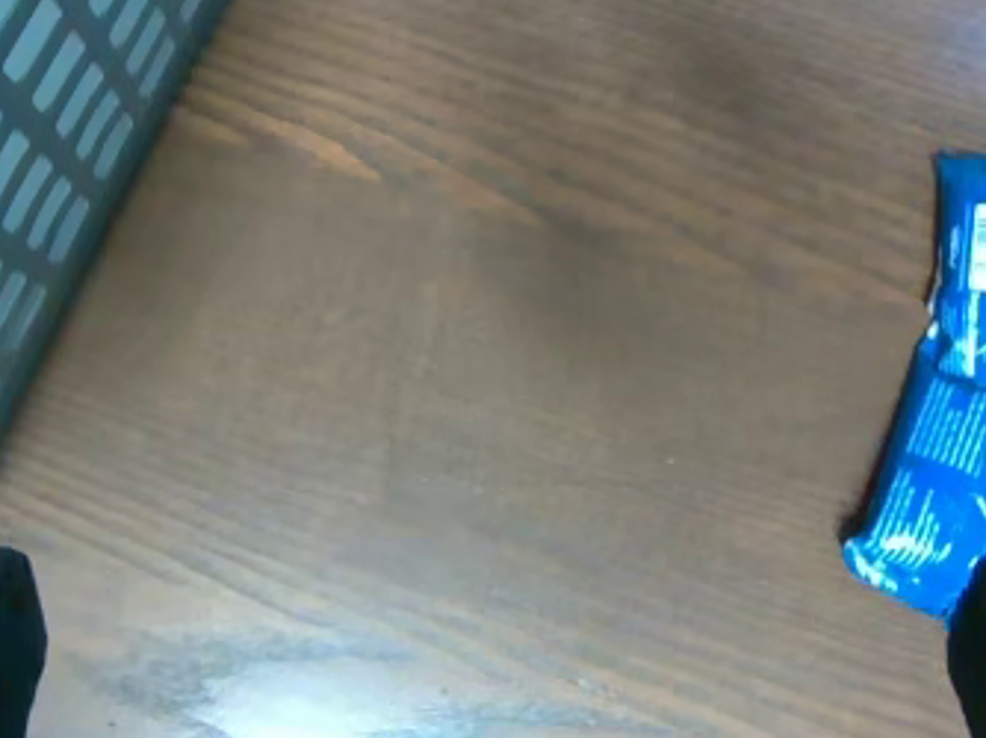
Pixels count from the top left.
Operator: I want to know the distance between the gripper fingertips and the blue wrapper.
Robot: about 34.0 centimeters
